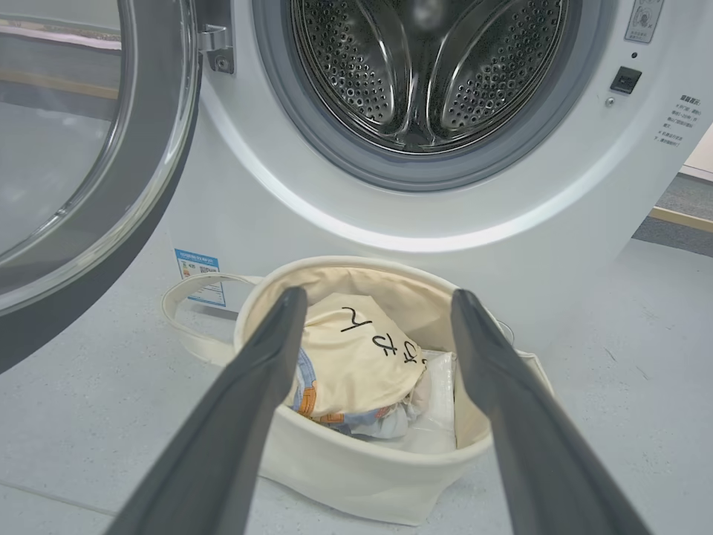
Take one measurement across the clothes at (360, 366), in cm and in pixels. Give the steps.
Real size ≈ 12.8 cm
Opposite edges: (349, 414), (375, 302)
Size in the image = √((375 − 349)² + (414 − 302)²) = 115 px
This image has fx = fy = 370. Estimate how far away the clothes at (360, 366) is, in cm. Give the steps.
Distance = focal length × real size / size in the image = 370 × 12.8 / 115 = 41.2 cm
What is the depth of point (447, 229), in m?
0.479
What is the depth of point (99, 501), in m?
0.405
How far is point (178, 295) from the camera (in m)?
0.445
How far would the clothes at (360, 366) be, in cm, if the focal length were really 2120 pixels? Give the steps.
Distance = focal length × real size / size in the image = 2120 × 12.8 / 115 = 236.0 cm
